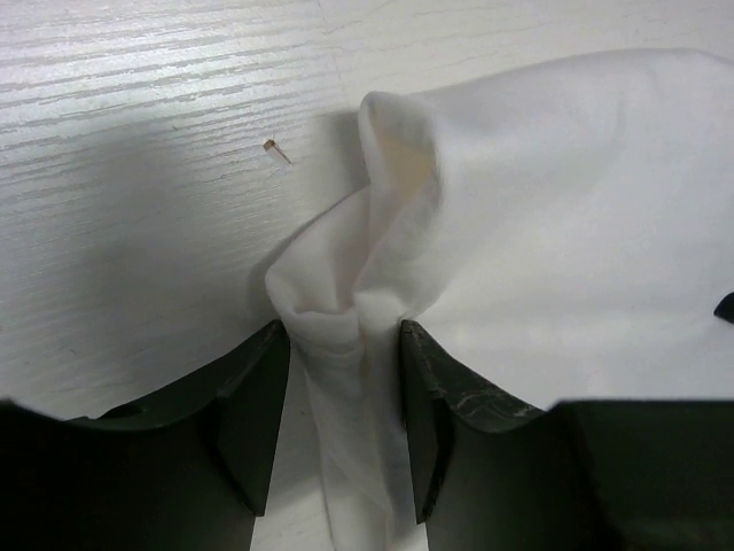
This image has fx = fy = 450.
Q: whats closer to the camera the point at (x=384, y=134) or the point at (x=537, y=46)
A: Of the point at (x=384, y=134) and the point at (x=537, y=46), the one in front from the camera's view is the point at (x=384, y=134).
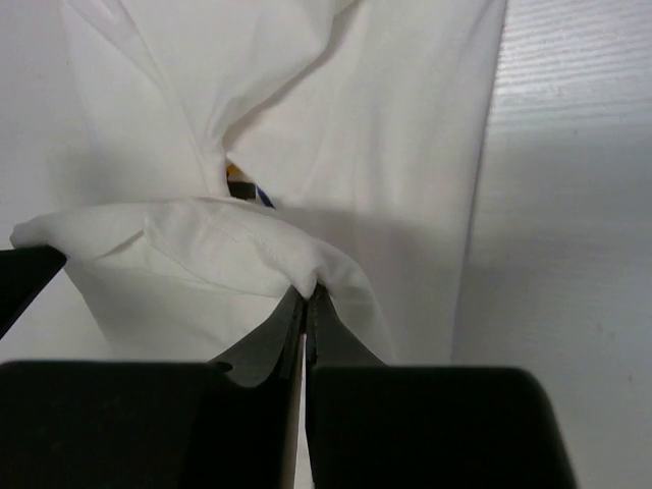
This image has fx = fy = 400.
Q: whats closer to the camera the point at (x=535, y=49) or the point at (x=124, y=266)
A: Of the point at (x=535, y=49) and the point at (x=124, y=266), the one in front from the camera's view is the point at (x=535, y=49).
